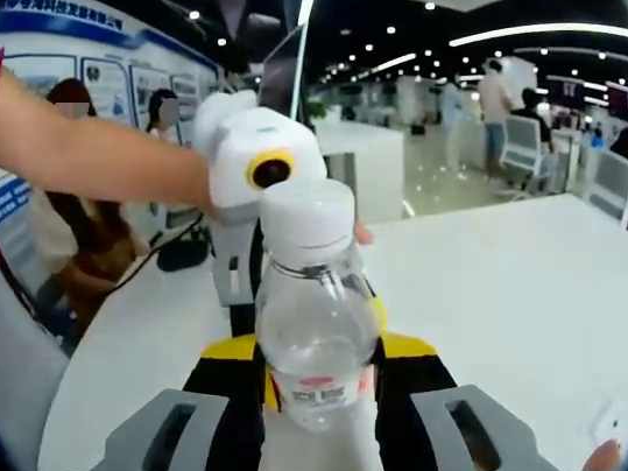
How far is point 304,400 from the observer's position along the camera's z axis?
0.095 meters

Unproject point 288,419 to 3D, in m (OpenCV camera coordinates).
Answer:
(-0.021, 0.147, 0.157)

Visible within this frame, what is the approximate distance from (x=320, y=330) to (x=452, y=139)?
409.6cm

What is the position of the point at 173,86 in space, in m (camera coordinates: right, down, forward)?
(-1.961, -2.032, 2.551)

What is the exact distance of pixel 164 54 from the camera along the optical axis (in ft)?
7.040

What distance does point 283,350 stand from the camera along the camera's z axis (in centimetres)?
8.4

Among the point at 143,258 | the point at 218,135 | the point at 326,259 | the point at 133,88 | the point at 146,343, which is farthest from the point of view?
the point at 133,88

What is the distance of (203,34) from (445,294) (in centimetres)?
476.2

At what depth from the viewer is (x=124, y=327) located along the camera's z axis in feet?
0.806

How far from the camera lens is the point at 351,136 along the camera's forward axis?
1658mm

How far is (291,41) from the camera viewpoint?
0.383m

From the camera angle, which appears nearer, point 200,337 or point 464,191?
point 200,337

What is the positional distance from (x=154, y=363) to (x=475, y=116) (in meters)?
3.988

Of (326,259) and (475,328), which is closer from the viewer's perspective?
(326,259)

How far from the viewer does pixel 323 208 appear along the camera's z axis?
68mm

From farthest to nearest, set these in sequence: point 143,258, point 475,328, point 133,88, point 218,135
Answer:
point 133,88, point 143,258, point 475,328, point 218,135

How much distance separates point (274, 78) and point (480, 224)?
0.549 meters

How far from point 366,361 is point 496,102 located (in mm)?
3213

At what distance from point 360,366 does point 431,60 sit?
18.076 ft

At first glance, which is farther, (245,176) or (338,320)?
(245,176)

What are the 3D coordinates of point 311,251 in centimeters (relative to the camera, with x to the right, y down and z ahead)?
(-0.1, 0.5, 7.4)

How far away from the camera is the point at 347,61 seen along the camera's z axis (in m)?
3.916

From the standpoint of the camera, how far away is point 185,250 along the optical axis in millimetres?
380
